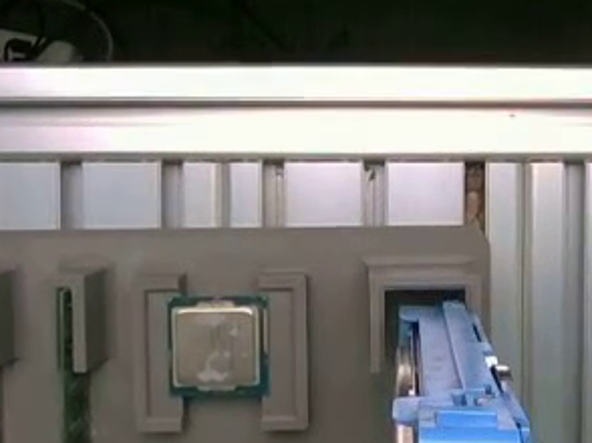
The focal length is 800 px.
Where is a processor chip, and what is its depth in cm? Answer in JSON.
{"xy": [214, 333], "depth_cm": 29.4}
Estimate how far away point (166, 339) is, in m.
0.296
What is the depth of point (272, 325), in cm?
29.7
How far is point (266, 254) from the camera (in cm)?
30.4
